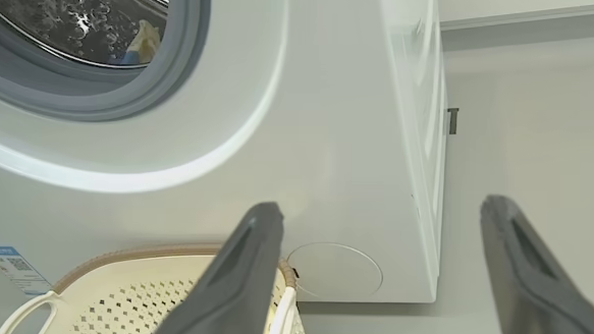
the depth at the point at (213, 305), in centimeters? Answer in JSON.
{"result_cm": 8.3}
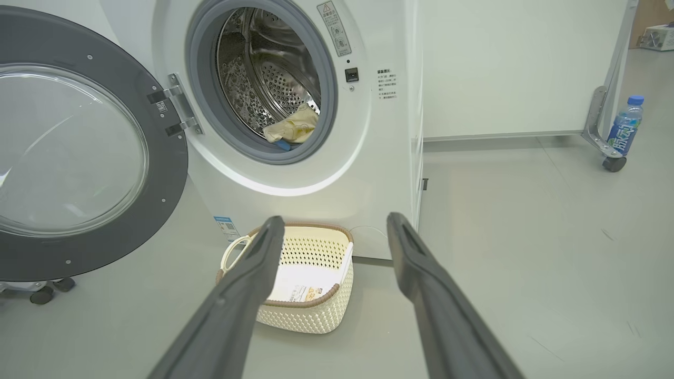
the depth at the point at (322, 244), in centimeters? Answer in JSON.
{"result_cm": 66.8}
